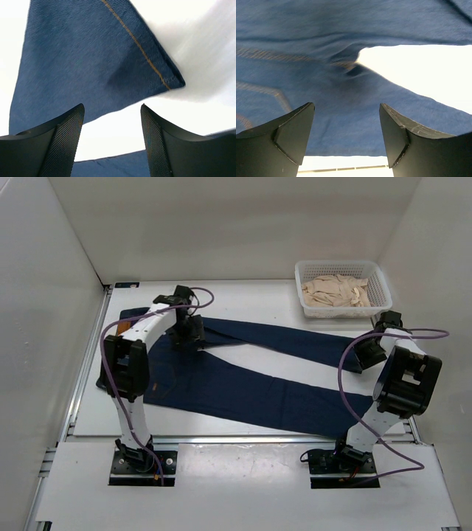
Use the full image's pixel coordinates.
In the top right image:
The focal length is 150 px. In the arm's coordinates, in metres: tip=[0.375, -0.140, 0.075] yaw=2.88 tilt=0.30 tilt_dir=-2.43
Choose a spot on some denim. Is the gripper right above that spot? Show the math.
Denim: at (309, 73)
Going straight down, the gripper lands at: (340, 77)
Gap right in the picture ≈ -0.038 m
Gap up in the picture ≈ 0.008 m
Picture right, in the arm's axes = (cos(yaw), sin(yaw)) = (cos(2.88), sin(2.88)) = (-0.966, 0.259)
Picture up, in the arm's axes = (-sin(yaw), cos(yaw)) = (-0.259, -0.966)
Move = gap right * picture right + gap up * picture up = -0.038 * (-0.966, 0.259) + 0.008 * (-0.259, -0.966) = (0.035, -0.018) m
Target = tip + move = (0.375, -0.140) + (0.035, -0.018) = (0.410, -0.158) m
Distance to move = sqrt(0.035^2 + (-0.018)^2) = 0.039 m
Lined up (within 0.02 m)? 0.039 >= 0.02, so no
